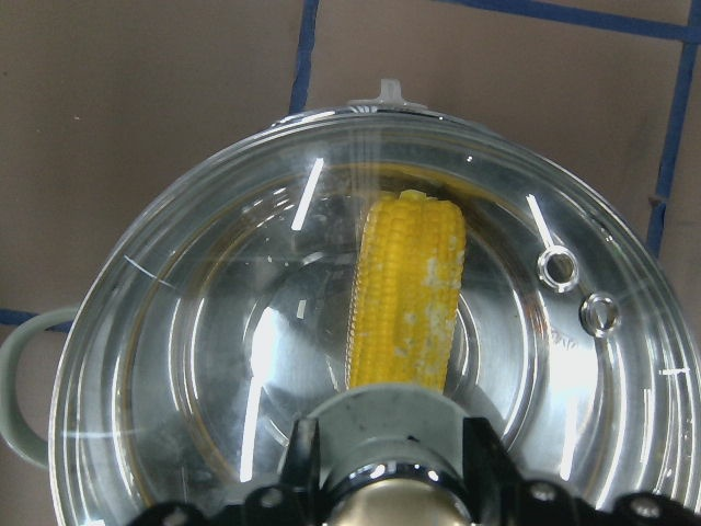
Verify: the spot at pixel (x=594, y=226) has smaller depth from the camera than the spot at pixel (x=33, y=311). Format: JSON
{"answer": true}
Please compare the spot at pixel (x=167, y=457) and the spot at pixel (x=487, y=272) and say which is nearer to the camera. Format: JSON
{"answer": "spot at pixel (x=167, y=457)"}
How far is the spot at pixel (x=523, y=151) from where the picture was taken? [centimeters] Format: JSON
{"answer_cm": 19.2}
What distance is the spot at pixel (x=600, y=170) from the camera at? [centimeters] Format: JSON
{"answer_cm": 32.5}
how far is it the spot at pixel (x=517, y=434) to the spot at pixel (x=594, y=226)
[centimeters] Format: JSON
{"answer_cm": 12.0}
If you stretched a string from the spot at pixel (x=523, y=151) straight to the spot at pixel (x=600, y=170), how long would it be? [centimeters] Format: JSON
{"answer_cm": 16.4}
